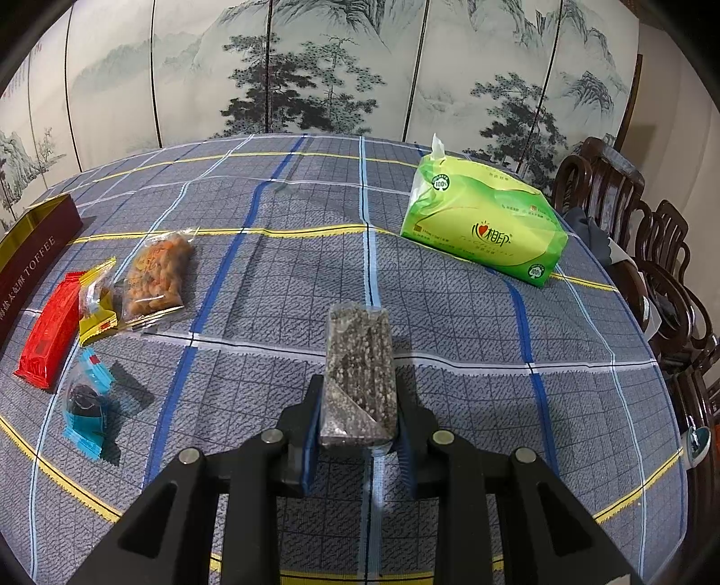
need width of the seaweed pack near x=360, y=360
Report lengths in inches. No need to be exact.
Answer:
roughly 1 inch
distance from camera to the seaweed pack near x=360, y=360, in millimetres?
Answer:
roughly 105 millimetres
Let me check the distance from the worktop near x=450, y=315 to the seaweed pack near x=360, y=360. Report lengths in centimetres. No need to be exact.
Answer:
roughly 9 centimetres
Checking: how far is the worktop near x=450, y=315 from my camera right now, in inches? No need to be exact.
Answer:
roughly 7 inches
